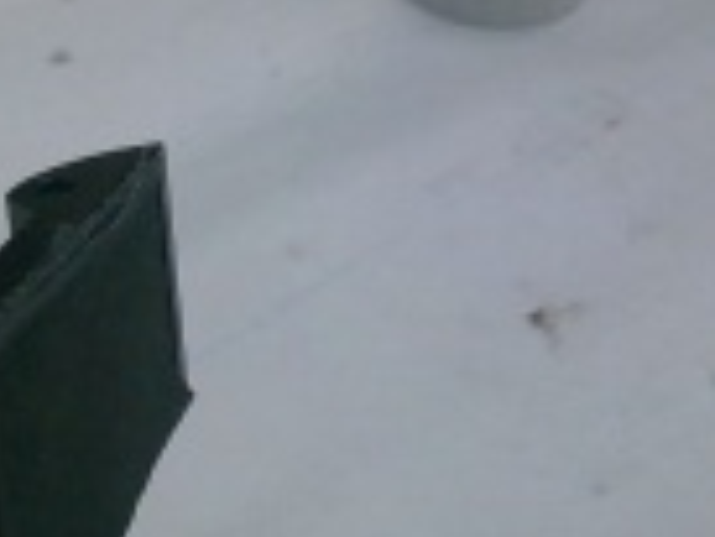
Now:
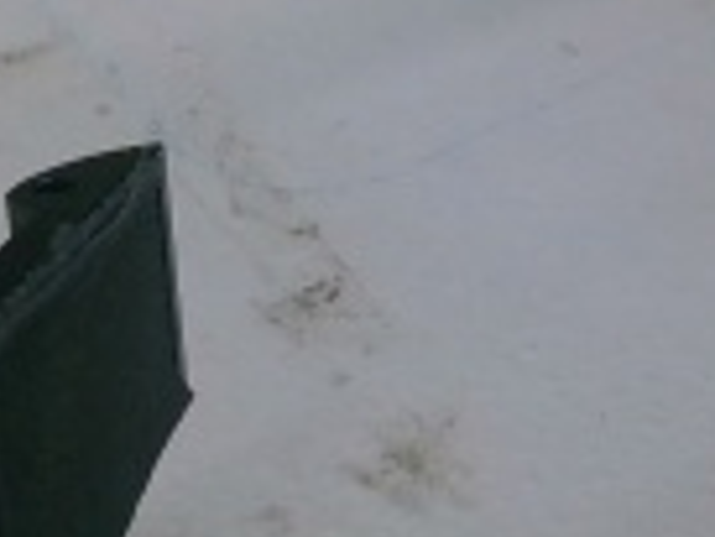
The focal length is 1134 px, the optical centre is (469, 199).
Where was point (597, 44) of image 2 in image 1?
[324, 243]
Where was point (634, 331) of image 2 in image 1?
out of view
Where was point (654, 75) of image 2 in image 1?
[380, 277]
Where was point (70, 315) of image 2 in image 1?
on the gripper
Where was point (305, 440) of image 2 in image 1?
out of view
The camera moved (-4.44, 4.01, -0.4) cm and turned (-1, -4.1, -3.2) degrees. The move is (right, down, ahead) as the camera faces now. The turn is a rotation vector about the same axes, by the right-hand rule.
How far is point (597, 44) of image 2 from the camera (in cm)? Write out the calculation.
Match in image 1: (324, 243)
Lens distortion: small
Corrected for the turn = (324, 243) rotated by (1, 4.1, 3.2) degrees = (404, 217)
Shift in x = 404 - 597 = -193 px
Pixels from centre = 404 - 469 = -65 px
Depth = (focal length · move right - pixels from centre · move ahead) / shift = (1134 · (-4.44) - (-65) · (-0.4)) / (-193) = (-5034.96 - 26) / (-193) = -5060.96 / (-193) = 26.2 cm
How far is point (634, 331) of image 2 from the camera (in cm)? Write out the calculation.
Match in image 1: out of view, so can't triangulate
Depth ≈ 19.6 cm
